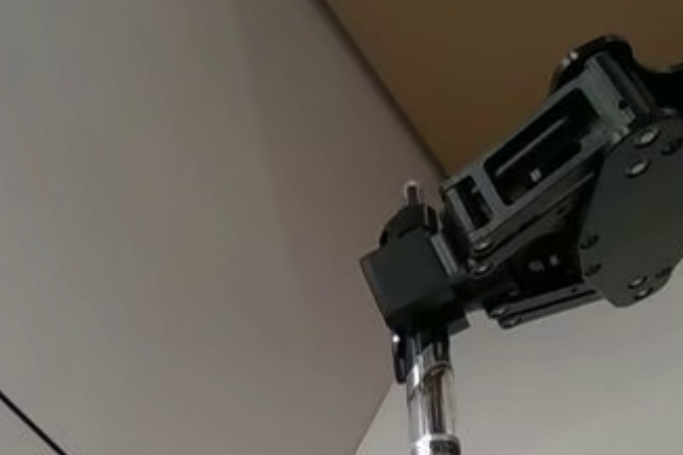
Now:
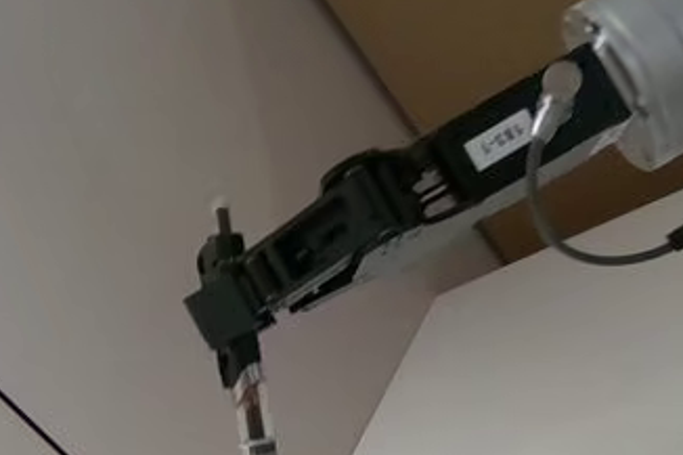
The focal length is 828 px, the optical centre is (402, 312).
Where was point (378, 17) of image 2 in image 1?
[379, 20]
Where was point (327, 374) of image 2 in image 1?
[328, 378]
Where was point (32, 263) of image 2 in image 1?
[31, 265]
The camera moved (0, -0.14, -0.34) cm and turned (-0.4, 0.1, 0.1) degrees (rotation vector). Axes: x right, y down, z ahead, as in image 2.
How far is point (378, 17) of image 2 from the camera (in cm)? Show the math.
In image 1: (379, 20)
Lens distortion: small
With the camera's turn undone = (379, 20) rotated by (0.4, -0.1, -0.1) degrees = (377, 14)
Parallax in y = 14 - 17 = -3 px, too small to triangulate
Depth by eye ≈ 84.3 cm
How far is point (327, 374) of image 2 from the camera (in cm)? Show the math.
In image 1: (328, 378)
Lens distortion: small
With the camera's turn undone = (328, 378) rotated by (0.4, -0.1, -0.1) degrees = (327, 372)
Parallax in y = 372 - 374 = -2 px, too small to triangulate
Depth by eye ≈ 75.5 cm
